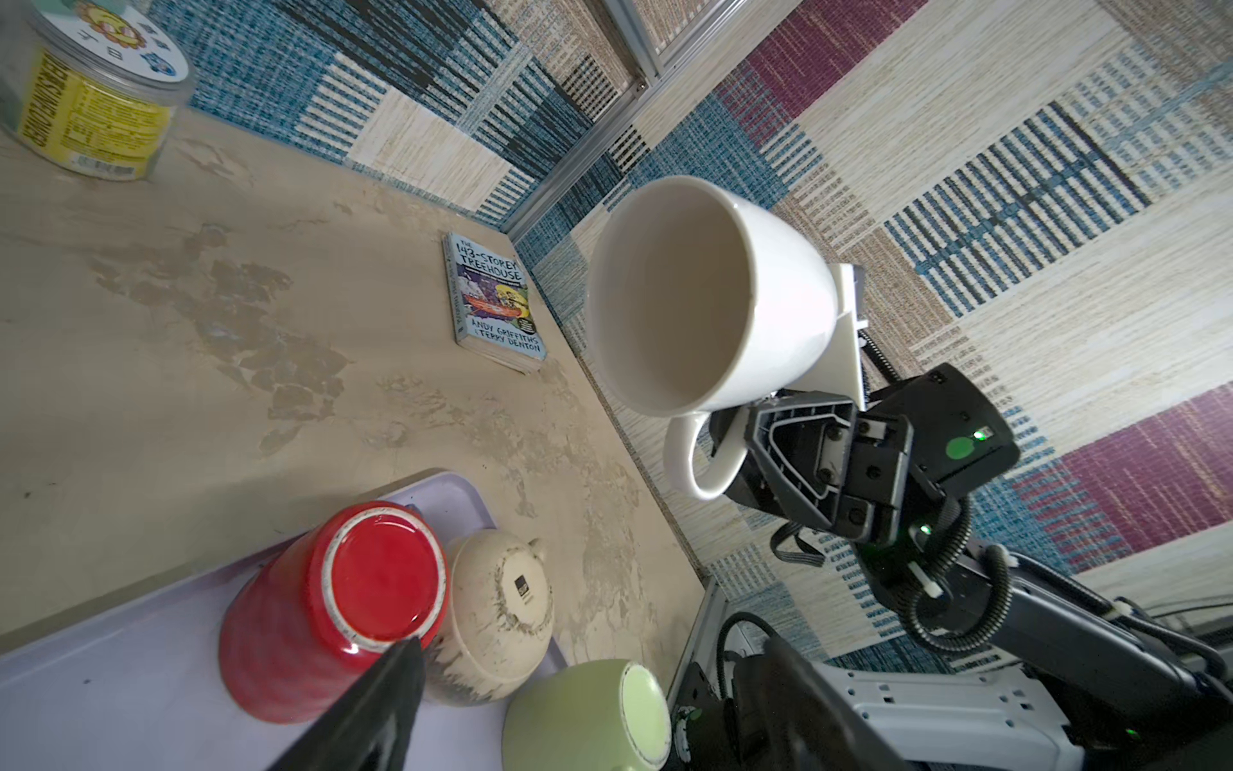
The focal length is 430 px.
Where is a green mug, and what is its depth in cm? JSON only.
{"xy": [584, 718], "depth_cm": 28.9}
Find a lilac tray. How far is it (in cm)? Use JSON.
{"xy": [113, 694], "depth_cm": 19.5}
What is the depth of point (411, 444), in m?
0.404
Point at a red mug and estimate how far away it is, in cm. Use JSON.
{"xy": [353, 590], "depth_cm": 21.5}
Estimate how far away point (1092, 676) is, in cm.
30.6
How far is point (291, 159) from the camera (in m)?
0.482
